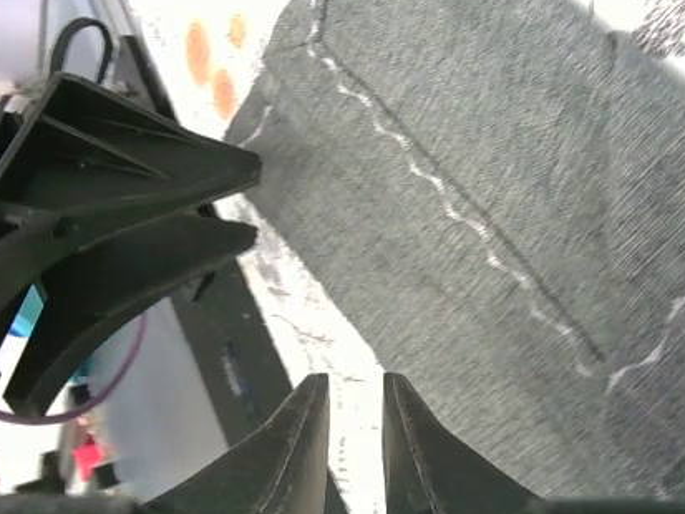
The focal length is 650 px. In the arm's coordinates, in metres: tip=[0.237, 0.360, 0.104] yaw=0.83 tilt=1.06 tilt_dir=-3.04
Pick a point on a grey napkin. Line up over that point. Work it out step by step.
Grey napkin: at (619, 297)
Going straight down, the gripper lands at: (587, 324)
Offset right in the image ≈ 0.010 m
Offset up in the image ≈ 0.010 m
Image right, in the arm's axes = (cos(yaw), sin(yaw)) = (cos(0.83), sin(0.83)) = (0.675, 0.738)
Image up, in the arm's axes = (-sin(yaw), cos(yaw)) = (-0.738, 0.675)
Move = offset right × image right + offset up × image up = 0.010 × (0.675, 0.738) + 0.010 × (-0.738, 0.675) = (-0.001, 0.014) m
New position = tip + move = (0.237, 0.360) + (-0.001, 0.014) = (0.236, 0.374) m
Distance to move = √((-0.001)² + 0.014²) = 0.014 m
Lined up before the move (within 0.02 m)? 0.014 < 0.02, so yes
